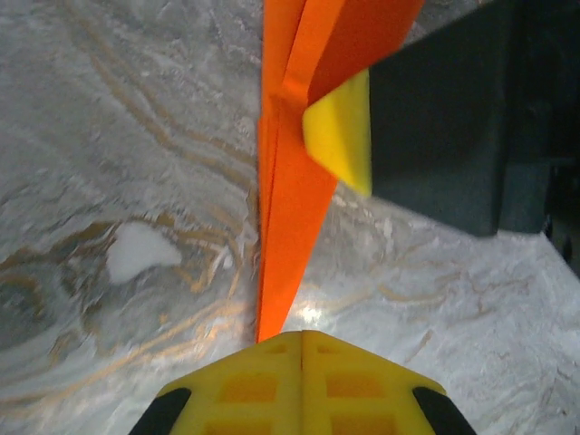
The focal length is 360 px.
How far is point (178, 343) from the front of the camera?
12.1 cm

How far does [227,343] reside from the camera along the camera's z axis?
0.13 meters

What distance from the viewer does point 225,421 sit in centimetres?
5.8

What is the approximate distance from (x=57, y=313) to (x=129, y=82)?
0.07 metres

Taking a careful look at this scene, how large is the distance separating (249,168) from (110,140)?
0.145ft

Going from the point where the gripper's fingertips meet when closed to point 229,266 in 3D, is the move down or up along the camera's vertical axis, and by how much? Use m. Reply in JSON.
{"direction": "up", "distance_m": 0.018}

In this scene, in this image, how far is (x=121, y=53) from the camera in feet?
0.33

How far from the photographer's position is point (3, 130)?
0.294 ft

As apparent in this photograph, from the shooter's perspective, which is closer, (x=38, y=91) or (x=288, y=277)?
(x=38, y=91)

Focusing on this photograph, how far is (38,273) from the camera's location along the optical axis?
0.10 meters

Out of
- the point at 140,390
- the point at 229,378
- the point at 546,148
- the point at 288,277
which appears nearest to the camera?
the point at 229,378

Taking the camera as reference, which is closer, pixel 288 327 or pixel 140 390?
pixel 140 390

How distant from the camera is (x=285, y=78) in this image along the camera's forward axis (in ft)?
0.41

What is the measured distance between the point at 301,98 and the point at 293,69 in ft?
0.03

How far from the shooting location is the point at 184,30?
0.354 feet

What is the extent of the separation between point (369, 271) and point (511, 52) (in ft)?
0.34

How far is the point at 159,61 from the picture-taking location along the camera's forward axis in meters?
0.11

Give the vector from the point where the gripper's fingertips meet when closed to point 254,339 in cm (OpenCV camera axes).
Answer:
(-1.7, 1.1, 4.3)

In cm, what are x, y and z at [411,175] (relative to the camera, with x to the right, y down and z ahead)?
(3.2, -1.2, 9.6)

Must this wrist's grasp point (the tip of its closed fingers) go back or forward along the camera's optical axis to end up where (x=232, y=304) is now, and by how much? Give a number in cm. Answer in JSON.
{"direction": "forward", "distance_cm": 3.6}

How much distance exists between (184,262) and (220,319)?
0.03 meters

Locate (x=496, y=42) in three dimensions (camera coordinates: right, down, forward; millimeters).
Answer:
(46, -40, 80)

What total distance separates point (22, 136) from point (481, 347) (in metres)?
0.25

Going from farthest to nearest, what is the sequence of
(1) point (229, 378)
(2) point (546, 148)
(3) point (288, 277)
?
(3) point (288, 277) → (2) point (546, 148) → (1) point (229, 378)

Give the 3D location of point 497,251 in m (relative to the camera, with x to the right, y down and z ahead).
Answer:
(0.122, 0.020, 0.212)

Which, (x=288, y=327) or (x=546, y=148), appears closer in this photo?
(x=546, y=148)

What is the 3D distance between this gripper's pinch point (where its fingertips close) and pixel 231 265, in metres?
0.04
